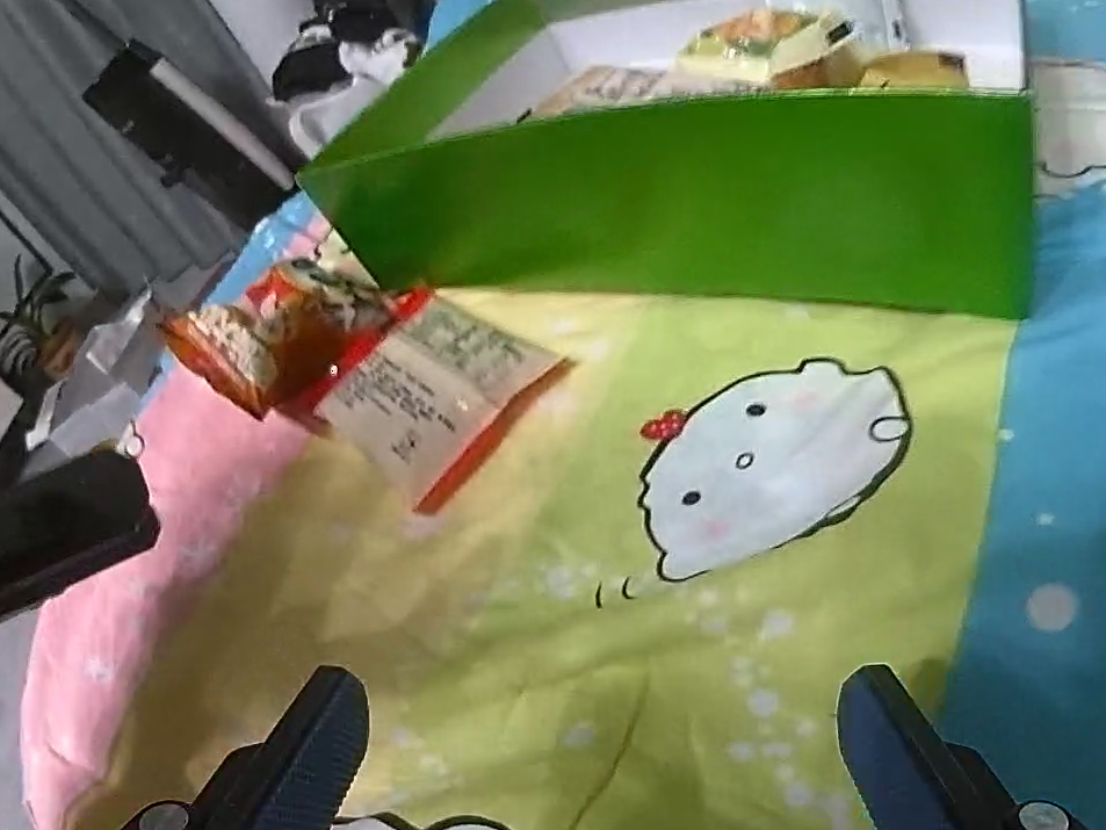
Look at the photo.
Q: Which is the far one, the green box at (866, 199) or the red-edged snack packet at (273, 345)?
A: the red-edged snack packet
Q: How about the red-ended packet at (427, 392), does it exceed 0.029m across? (yes/no)
A: yes
